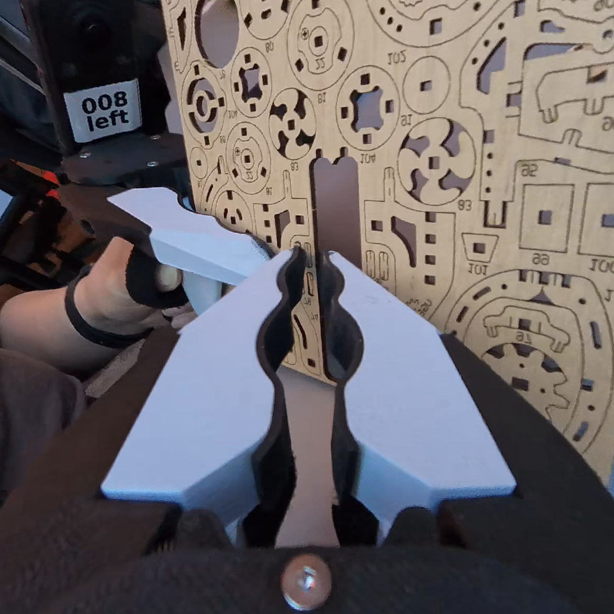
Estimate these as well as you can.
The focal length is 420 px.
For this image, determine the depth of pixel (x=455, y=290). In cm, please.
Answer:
Roughly 11.7 centimetres
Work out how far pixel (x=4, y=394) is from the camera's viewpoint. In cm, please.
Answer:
Roughly 26.1 centimetres
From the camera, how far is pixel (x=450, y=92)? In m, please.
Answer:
Roughly 0.100 metres
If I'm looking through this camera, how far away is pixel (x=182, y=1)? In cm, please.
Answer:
Roughly 14.1 centimetres
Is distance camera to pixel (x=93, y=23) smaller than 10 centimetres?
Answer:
No
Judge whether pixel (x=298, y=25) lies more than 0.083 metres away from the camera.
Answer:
Yes
